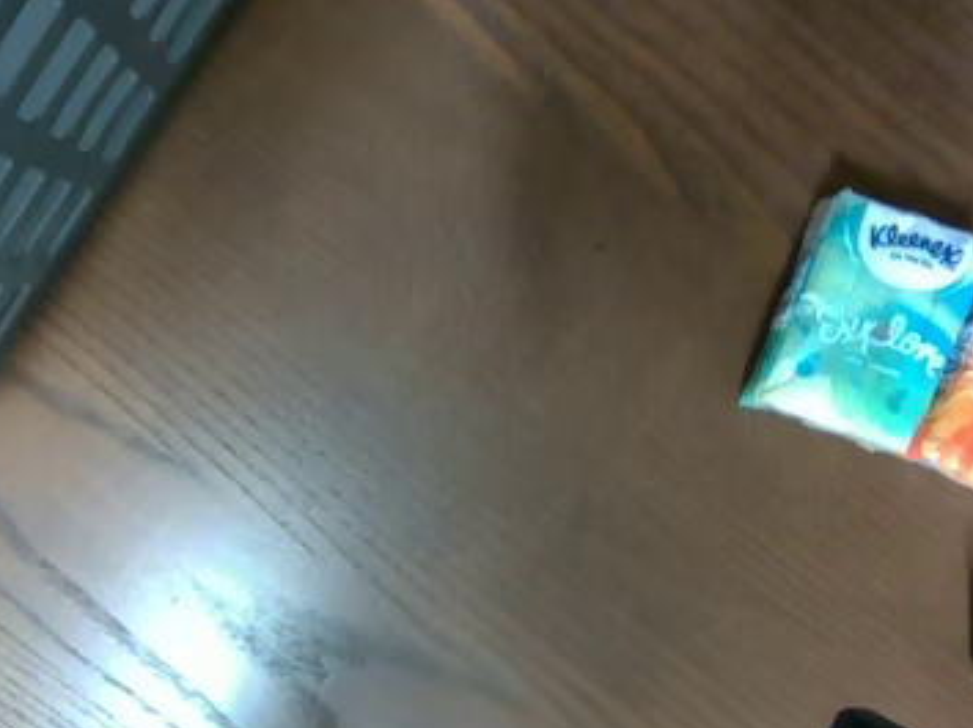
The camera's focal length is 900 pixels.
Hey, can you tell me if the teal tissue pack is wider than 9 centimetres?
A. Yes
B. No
B.
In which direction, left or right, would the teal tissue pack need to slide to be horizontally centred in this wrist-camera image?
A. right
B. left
B.
